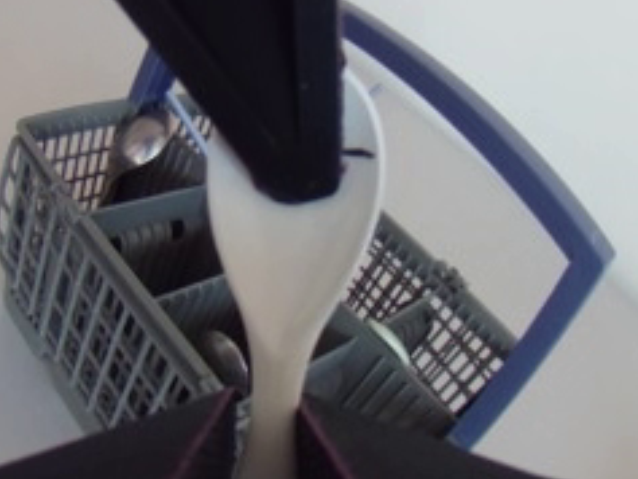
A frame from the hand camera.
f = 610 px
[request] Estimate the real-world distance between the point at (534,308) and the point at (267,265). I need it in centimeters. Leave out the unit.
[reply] 51.0
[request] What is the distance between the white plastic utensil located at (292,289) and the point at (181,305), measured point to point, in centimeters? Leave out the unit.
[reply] 14.7
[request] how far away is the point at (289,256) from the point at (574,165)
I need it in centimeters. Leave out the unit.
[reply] 67.7
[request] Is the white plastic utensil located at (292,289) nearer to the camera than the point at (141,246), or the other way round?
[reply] white plastic utensil located at (292,289)
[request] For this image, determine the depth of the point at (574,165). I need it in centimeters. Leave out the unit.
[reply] 68.4
